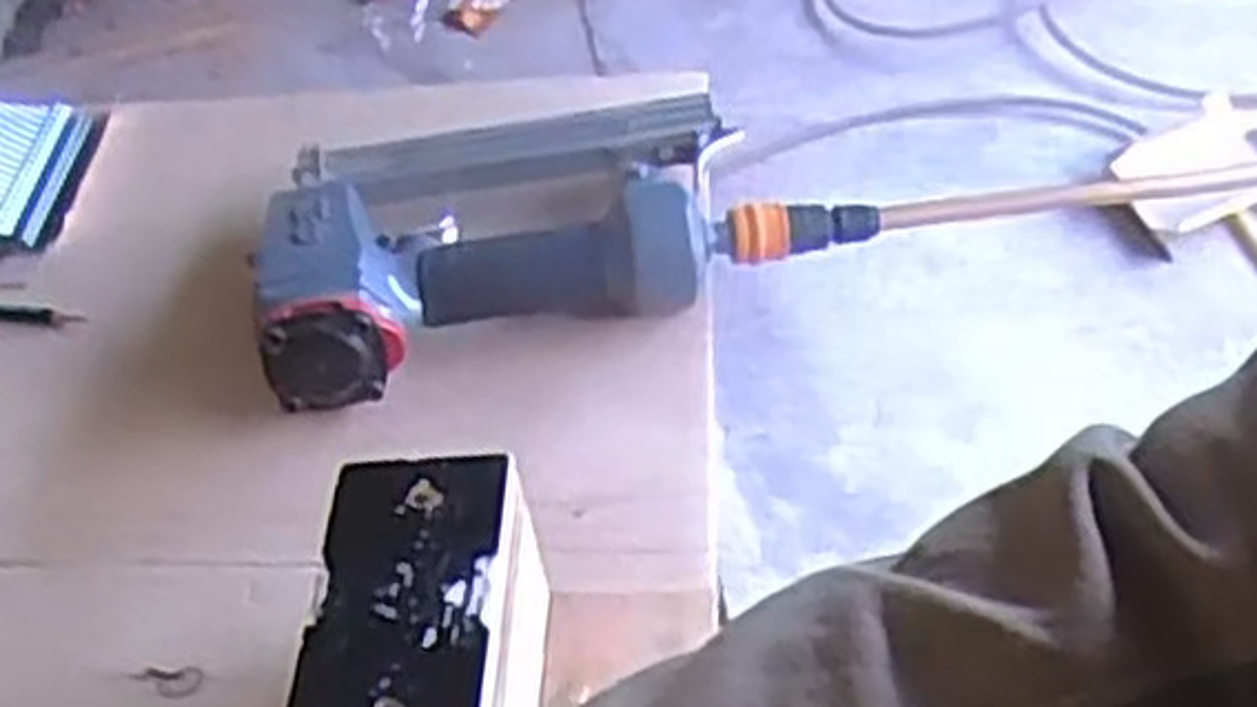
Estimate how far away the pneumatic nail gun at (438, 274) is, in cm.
69.9
